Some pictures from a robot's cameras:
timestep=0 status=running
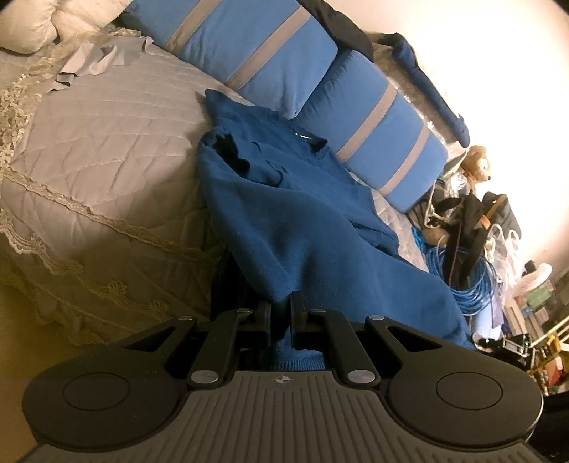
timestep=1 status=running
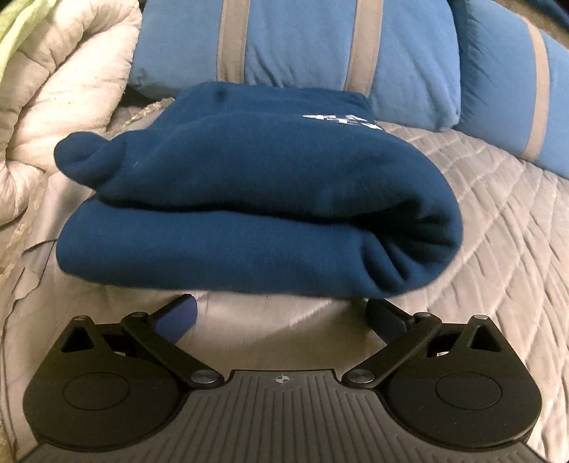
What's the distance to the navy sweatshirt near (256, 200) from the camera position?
~11.3 centimetres
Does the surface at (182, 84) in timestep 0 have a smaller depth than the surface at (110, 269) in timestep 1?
no
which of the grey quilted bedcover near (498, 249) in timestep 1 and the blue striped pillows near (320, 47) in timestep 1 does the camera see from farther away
the blue striped pillows
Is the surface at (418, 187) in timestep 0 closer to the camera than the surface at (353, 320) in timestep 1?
no
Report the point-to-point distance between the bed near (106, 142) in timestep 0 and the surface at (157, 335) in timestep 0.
~24.8 centimetres
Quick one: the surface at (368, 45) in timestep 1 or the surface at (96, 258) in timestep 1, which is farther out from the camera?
the surface at (368, 45) in timestep 1
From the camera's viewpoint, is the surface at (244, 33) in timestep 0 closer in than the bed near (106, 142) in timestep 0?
no
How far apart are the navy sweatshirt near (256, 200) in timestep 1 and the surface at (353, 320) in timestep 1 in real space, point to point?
~7.8 centimetres
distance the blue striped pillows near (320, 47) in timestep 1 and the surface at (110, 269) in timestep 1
~36.1 centimetres
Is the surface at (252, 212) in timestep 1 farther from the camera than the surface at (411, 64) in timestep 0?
no
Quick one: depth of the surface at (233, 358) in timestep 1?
~11.2 centimetres
